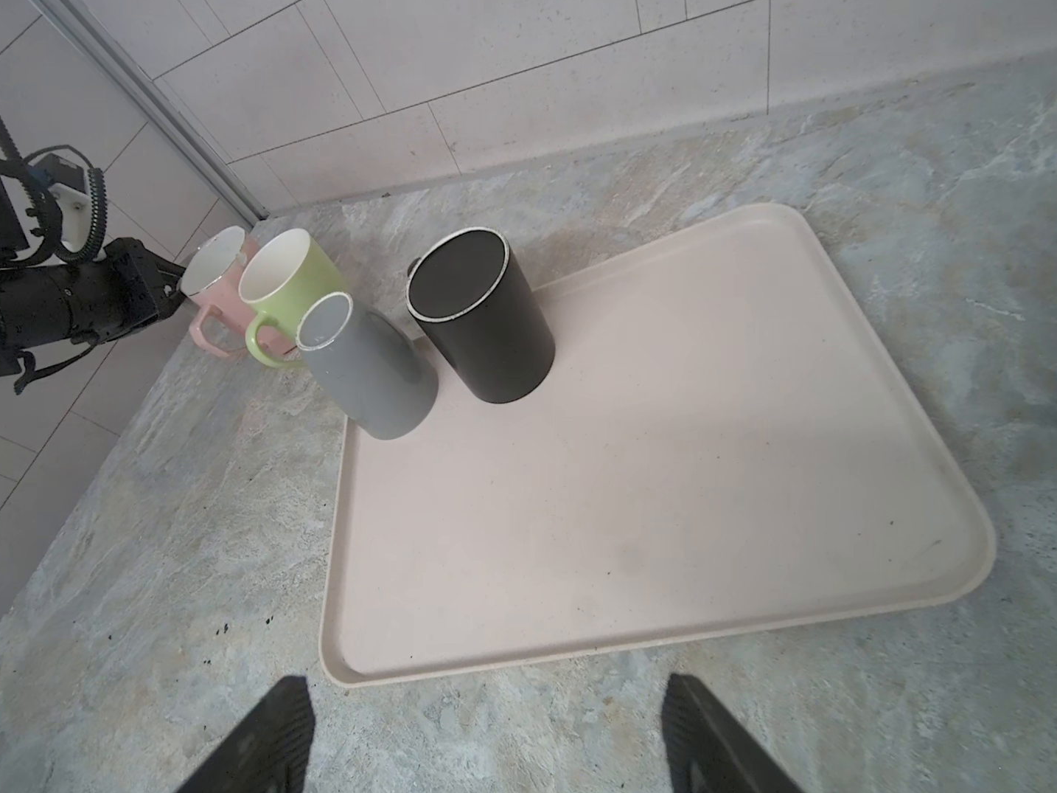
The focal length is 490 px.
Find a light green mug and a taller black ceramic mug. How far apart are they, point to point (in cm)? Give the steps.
Light green mug: pixel (284, 292), depth ≈ 42.9 cm
Taller black ceramic mug: pixel (472, 302), depth ≈ 31.6 cm
Gap in the image plane ≈ 16.8 cm
Depth gap = 42.9 - 31.6 = 11.3 cm
Distance = sqrt(gap in the image plane^2 + depth gap^2) = sqrt(16.8^2 + 11.3^2) = 20.2 cm
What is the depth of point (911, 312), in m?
0.294
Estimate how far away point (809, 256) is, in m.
0.333
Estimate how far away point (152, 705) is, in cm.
40.8
